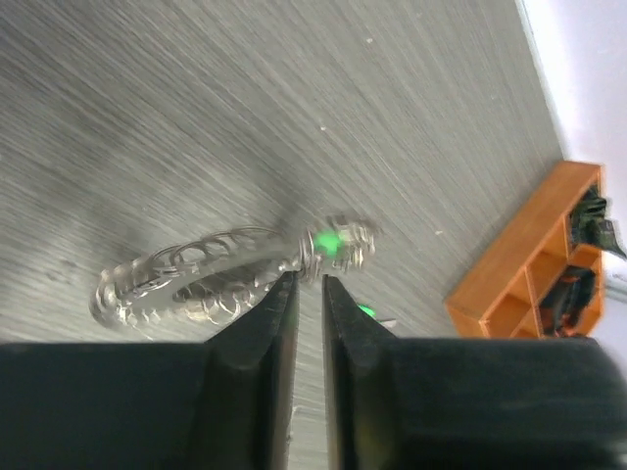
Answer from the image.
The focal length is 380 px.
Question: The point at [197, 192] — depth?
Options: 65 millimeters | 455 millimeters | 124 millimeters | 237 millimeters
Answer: 237 millimeters

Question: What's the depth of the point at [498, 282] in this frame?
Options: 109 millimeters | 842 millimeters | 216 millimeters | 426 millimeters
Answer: 426 millimeters

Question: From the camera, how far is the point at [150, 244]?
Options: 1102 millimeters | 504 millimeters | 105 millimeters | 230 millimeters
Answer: 230 millimeters

